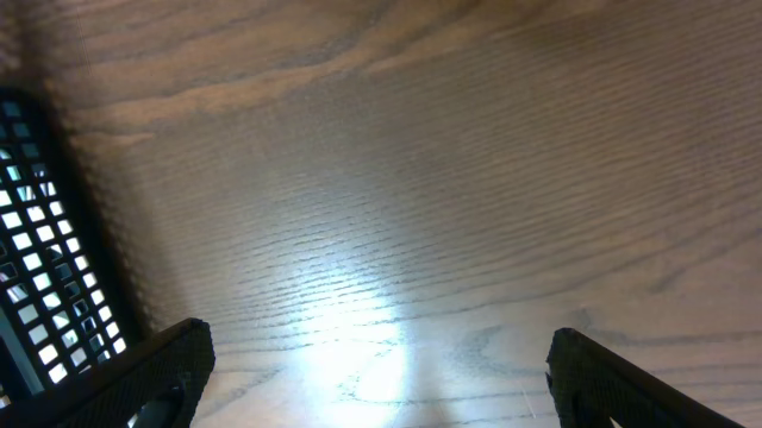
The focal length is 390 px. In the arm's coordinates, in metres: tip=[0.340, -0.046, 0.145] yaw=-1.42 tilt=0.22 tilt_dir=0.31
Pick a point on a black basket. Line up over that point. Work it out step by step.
Black basket: at (67, 314)
Where the gripper would land: (388, 216)
Offset right in the picture ≈ -0.185 m
Offset up in the picture ≈ -0.051 m
Picture right, in the arm's axes = (cos(yaw), sin(yaw)) = (cos(-1.42), sin(-1.42)) = (0.150, -0.989)
Picture up, in the arm's axes = (-sin(yaw), cos(yaw)) = (0.989, 0.150)
Move = offset right · picture right + offset up · picture up = -0.185 · (0.150, -0.989) + (-0.051) · (0.989, 0.150) = (-0.078, 0.175) m
New position = tip + move = (0.340, -0.046) + (-0.078, 0.175) = (0.262, 0.129) m
Length of the move = √((-0.078)² + 0.175²) = 0.192 m
Already lined up (within 0.02 m)? 0.192 ≥ 0.02, so no
